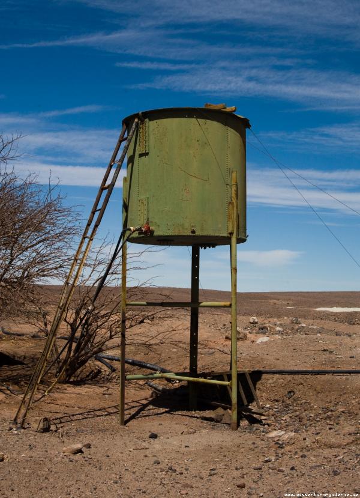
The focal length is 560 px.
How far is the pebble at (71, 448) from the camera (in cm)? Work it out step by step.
Edges: (62, 451), (83, 448)
Actual size ~ 26.6 cm
Size in the image = sqrt((83 - 62)**2 + (451 - 448)**2) = 21 px
Distance = focal length * actual size / size in the image = 560 * 26.6 / 21 = 709.3 cm
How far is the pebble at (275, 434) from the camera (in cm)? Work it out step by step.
Edges: (266, 435), (285, 432)
Actual size ~ 27.2 cm
Size in the image = sqrt((285 - 266)**2 + (435 - 432)**2) = 19 px
Distance = focal length * actual size / size in the image = 560 * 27.2 / 19 = 801.7 cm
